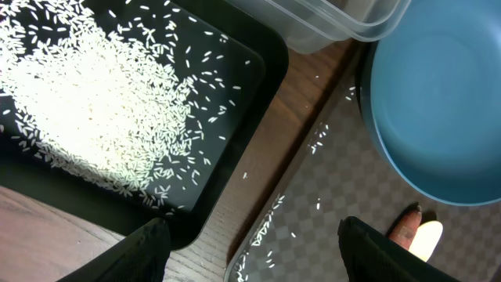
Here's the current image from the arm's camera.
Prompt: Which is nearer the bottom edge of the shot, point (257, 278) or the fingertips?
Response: Point (257, 278) is closer to the bottom edge than the fingertips.

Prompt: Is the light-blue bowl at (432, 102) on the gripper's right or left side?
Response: Easy: right.

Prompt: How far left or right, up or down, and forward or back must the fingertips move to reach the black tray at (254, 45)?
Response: Should be 0.002 m to the right, 0.050 m up and 0.160 m forward.

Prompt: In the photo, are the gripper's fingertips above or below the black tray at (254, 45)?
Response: The gripper's fingertips appear below the black tray at (254, 45) in the photo.

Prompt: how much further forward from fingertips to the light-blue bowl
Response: It's 0.175 m.

